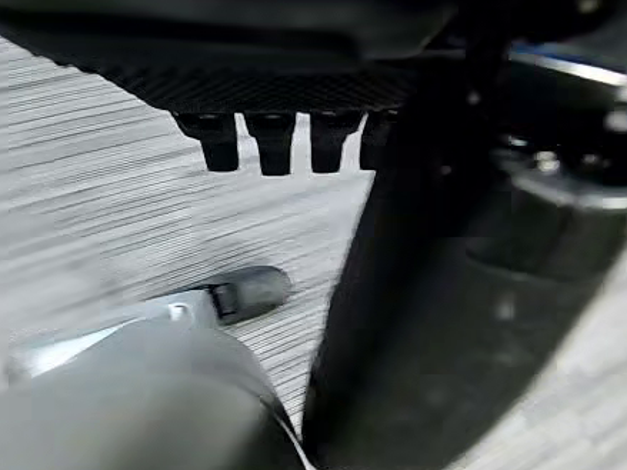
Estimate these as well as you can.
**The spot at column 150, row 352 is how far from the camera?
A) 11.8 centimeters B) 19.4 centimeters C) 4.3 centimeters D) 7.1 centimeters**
B

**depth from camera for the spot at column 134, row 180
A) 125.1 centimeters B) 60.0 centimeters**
B

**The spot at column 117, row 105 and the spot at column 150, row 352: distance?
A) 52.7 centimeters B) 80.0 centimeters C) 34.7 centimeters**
A

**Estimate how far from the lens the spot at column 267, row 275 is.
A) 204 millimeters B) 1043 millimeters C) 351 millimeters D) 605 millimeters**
D

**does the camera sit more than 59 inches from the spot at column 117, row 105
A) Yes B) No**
B

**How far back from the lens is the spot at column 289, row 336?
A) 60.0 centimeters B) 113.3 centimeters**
A

